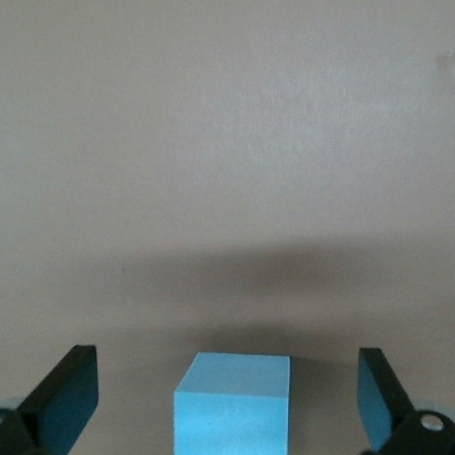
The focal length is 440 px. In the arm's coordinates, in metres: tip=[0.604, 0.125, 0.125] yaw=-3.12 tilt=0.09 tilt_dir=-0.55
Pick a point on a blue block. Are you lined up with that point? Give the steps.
Blue block: at (230, 408)
Spot straight below the gripper: (257, 278)
Offset right in the image ≈ -0.009 m
Offset up in the image ≈ -0.053 m
Image right, in the arm's axes = (cos(yaw), sin(yaw)) = (cos(-3.12), sin(-3.12)) = (-1.000, -0.022)
Image up, in the arm's axes = (-sin(yaw), cos(yaw)) = (0.022, -1.000)
Move = offset right × image right + offset up × image up = -0.009 × (-1.000, -0.022) + (-0.053) × (0.022, -1.000) = (0.008, 0.053) m
Target = tip + move = (0.604, 0.125) + (0.008, 0.053) = (0.612, 0.178) m
Length of the move = √(0.008² + 0.053²) = 0.054 m
Lined up (within 0.02 m)? 0.054 ≥ 0.02, so no
